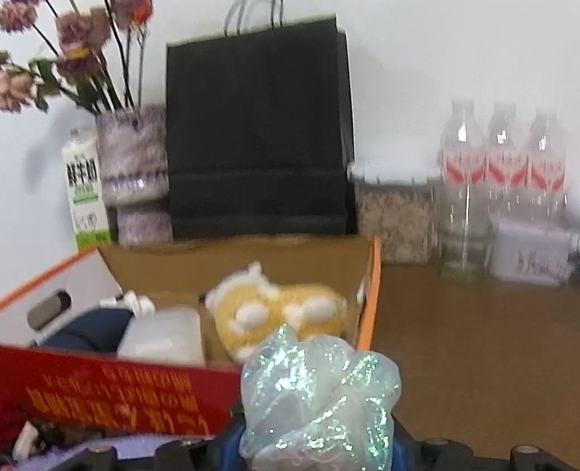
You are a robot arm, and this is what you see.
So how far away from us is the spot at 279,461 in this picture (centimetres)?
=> ~9.9 centimetres
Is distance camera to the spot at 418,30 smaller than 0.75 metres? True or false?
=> true
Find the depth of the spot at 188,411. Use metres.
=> ~0.210 metres
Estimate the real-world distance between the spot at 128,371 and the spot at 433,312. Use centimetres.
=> ~29.6 centimetres
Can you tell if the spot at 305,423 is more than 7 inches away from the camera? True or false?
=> false
